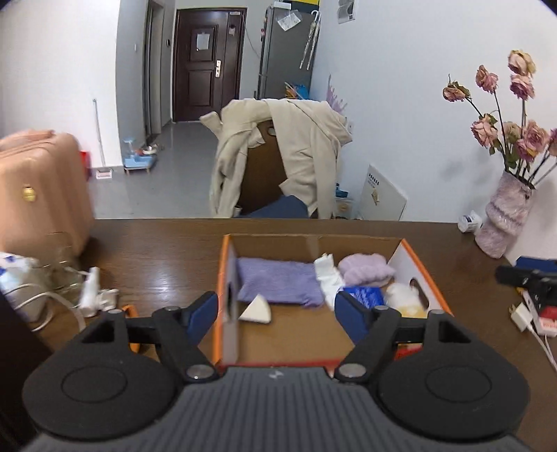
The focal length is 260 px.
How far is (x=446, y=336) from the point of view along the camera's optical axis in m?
0.078

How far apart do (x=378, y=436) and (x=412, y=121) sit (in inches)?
51.34

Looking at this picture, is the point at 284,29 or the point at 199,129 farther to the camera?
the point at 199,129

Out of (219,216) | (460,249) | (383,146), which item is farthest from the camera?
(383,146)

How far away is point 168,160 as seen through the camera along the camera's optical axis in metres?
2.704

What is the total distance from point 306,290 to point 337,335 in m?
0.087

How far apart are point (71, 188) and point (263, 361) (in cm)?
42.3

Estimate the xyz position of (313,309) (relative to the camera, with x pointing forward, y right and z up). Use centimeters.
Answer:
(39.1, 5.4, -12.1)

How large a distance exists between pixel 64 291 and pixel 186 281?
22.6cm

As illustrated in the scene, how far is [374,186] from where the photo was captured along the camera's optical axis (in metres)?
1.403

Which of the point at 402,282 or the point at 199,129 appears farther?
the point at 199,129

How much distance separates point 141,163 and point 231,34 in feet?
9.152

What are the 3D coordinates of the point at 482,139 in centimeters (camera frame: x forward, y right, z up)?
(44.4, 48.2, 21.7)

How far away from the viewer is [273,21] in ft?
6.683

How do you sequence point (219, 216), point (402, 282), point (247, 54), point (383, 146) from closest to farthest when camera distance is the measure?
point (402, 282) < point (219, 216) < point (383, 146) < point (247, 54)

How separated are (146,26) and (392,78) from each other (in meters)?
3.035

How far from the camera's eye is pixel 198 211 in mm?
1935

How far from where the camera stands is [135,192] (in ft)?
6.824

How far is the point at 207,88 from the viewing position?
12.573 ft

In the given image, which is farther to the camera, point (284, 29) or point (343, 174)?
point (284, 29)

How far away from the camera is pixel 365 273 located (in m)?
0.414

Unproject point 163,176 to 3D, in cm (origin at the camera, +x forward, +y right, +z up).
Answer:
(236.0, -113.4, 54.5)

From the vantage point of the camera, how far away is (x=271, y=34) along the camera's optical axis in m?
2.139
